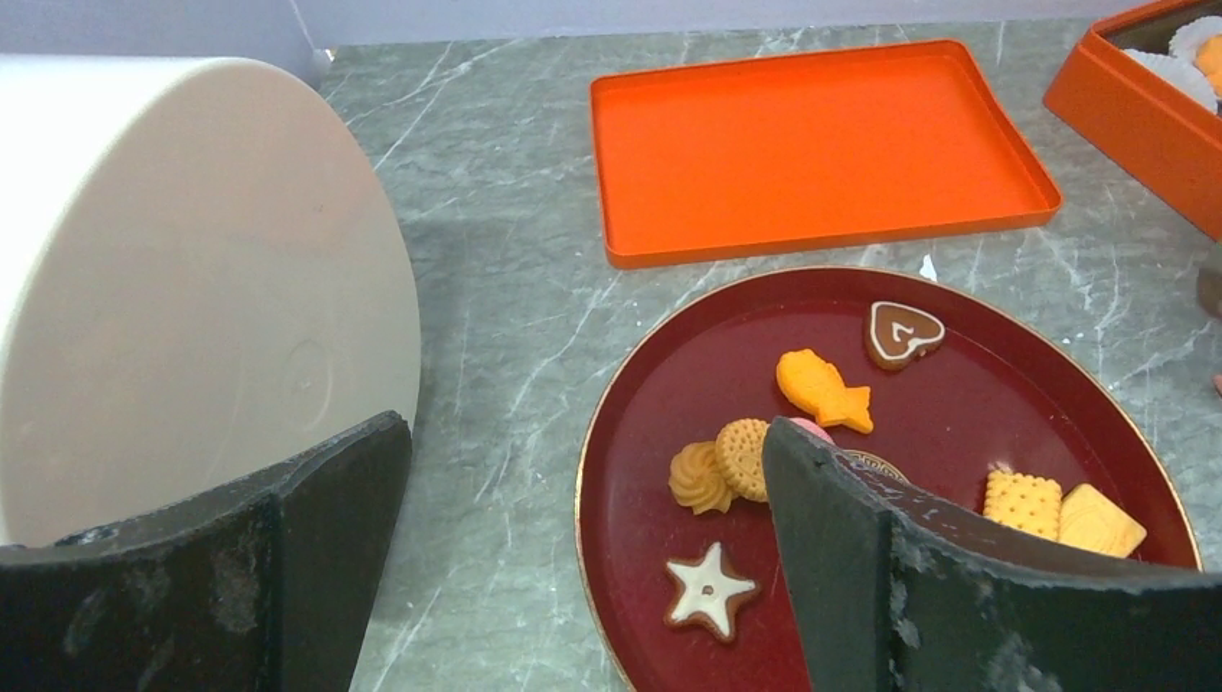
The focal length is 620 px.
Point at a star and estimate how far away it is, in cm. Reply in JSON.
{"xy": [711, 597], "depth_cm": 30.9}
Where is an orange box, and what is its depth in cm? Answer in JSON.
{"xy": [1108, 97], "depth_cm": 44.6}
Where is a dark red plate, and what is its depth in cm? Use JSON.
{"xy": [995, 402], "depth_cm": 36.4}
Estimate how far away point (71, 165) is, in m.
0.156
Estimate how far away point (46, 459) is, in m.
0.145
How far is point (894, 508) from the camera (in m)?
0.088
